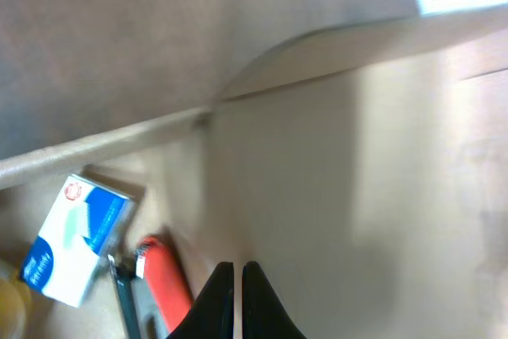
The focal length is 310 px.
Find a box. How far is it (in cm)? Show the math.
Pixel: (80, 231)
Endpoints: (47, 296), (102, 187)
Apparent size = sqrt((102 - 47)^2 + (296 - 187)^2) = 122 px
Actual size: about 6.1 cm
Depth = focal length * actual size / apparent size = 310 * 6.1 / 122 = 15.5 cm
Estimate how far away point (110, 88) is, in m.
0.173
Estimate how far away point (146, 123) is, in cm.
17.9
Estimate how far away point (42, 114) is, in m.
0.159
